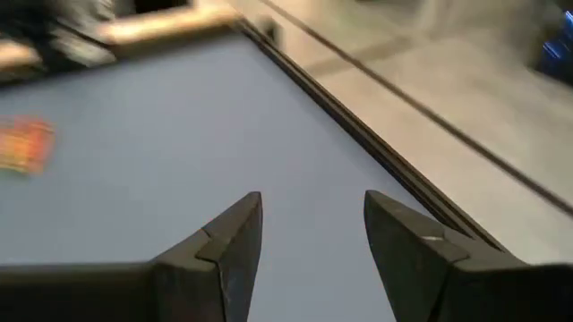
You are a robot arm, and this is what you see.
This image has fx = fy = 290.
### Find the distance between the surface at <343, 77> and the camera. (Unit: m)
2.096 m.

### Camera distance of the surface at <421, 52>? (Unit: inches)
92.5 in.

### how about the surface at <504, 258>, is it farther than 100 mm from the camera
No.

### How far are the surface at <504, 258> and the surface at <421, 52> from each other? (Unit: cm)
267.6 cm.

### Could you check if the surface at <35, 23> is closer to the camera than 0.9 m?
Yes.

